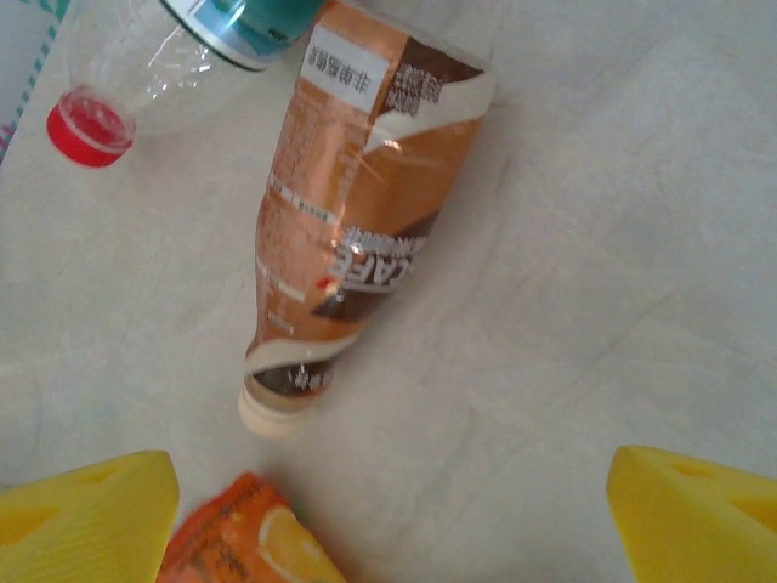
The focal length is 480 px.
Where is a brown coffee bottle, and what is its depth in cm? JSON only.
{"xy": [352, 219], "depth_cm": 14.0}
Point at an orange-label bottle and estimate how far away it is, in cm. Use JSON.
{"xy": [249, 547], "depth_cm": 19.3}
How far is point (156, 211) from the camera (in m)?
0.256
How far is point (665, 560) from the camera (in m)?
0.076
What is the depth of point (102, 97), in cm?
20.5
